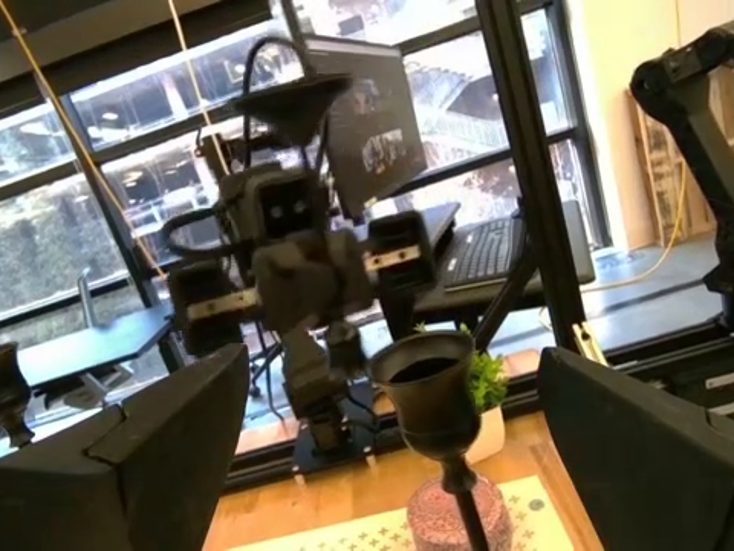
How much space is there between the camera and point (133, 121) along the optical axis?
3107mm

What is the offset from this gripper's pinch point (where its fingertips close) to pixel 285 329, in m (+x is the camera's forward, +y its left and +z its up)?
(0.223, 0.061, -0.017)

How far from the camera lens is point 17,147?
10.095 feet

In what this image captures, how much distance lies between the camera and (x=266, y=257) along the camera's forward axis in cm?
33.2

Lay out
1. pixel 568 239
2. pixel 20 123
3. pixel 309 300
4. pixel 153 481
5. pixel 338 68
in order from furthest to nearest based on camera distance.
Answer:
1. pixel 20 123
2. pixel 338 68
3. pixel 568 239
4. pixel 309 300
5. pixel 153 481

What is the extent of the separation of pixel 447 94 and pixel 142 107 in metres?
1.97

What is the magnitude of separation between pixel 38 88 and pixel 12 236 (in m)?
1.00

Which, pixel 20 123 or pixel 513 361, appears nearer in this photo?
pixel 513 361

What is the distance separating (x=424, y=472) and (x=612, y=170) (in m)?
3.05

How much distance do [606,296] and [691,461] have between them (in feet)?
10.09

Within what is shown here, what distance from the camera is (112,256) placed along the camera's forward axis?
328.4 cm

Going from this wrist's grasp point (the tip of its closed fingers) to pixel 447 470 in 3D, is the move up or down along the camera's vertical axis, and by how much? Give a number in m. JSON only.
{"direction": "down", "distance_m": 0.040}

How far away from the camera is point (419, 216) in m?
0.38

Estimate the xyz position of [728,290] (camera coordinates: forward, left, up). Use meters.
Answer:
(0.686, -0.489, -0.020)

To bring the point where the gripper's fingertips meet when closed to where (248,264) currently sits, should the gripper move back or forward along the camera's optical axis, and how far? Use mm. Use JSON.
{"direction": "forward", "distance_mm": 237}

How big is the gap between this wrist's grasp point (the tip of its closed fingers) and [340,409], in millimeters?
632

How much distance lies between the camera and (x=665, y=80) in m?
0.62

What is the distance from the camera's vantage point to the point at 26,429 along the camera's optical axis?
22.7cm

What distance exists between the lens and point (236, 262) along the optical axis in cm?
34.8

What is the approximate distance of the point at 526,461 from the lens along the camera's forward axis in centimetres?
62.2

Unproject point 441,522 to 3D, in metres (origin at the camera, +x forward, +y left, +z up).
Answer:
(0.303, -0.045, -0.152)

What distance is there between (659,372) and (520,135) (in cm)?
37.8

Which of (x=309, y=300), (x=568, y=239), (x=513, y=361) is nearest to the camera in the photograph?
(x=309, y=300)

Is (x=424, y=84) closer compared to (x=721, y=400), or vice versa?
(x=721, y=400)

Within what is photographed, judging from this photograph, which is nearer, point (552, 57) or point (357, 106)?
point (357, 106)

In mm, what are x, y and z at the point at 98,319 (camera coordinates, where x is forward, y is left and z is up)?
(3363, 1880, -305)
